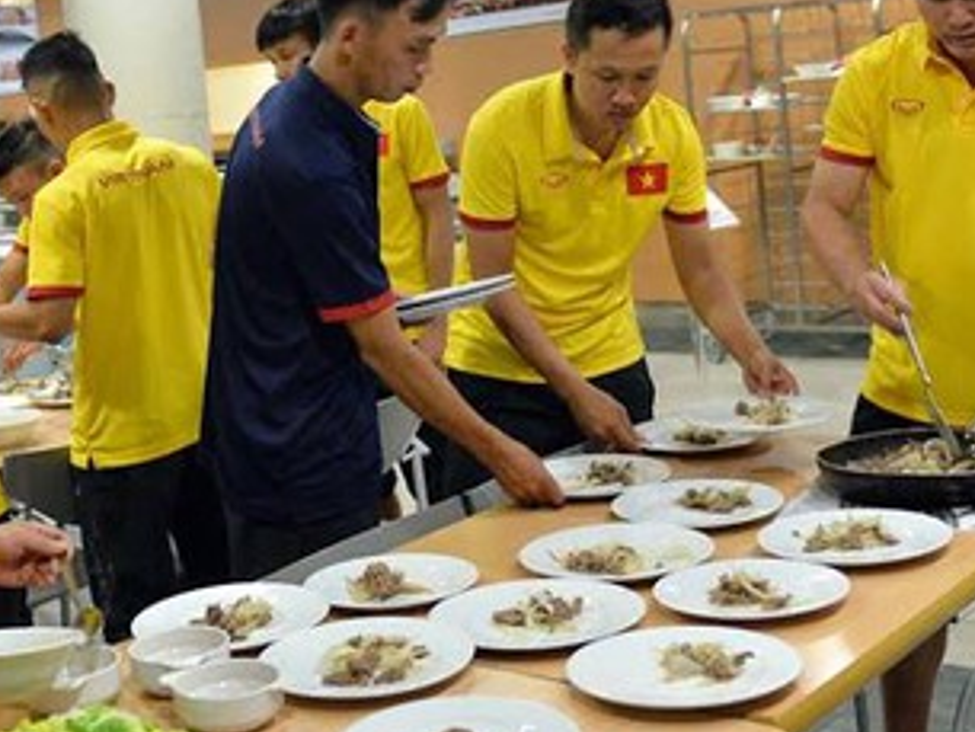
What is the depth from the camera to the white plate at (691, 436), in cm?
279.3
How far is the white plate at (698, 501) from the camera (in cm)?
240.2
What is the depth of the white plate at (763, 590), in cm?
200.0
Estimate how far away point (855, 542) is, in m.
2.168
